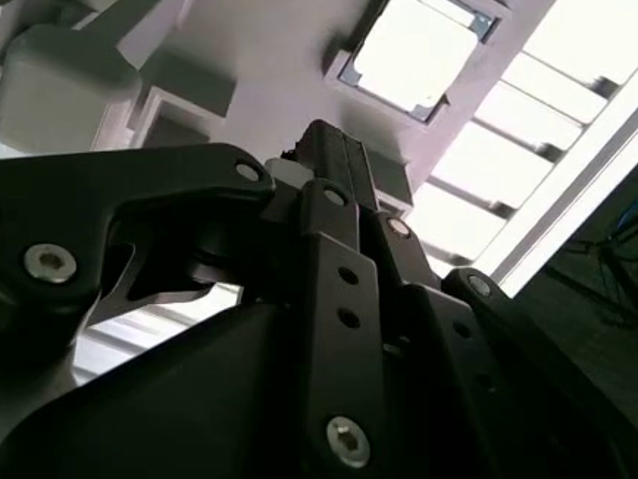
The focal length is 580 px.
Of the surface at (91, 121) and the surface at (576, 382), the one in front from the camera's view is the surface at (576, 382).
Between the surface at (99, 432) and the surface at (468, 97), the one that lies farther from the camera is the surface at (468, 97).
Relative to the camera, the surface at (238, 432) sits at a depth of 7 cm.
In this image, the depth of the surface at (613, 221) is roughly 129 cm.
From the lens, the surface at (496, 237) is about 33 cm away.
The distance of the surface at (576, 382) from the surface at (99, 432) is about 8 cm.
